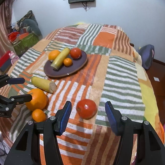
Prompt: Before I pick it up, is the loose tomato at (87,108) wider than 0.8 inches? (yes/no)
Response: Yes

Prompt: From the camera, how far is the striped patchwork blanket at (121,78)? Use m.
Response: The depth is 0.244 metres.

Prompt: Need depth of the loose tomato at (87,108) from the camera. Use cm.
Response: 15.3 centimetres.

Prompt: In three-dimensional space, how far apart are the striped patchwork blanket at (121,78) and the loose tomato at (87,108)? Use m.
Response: roughly 0.161 metres

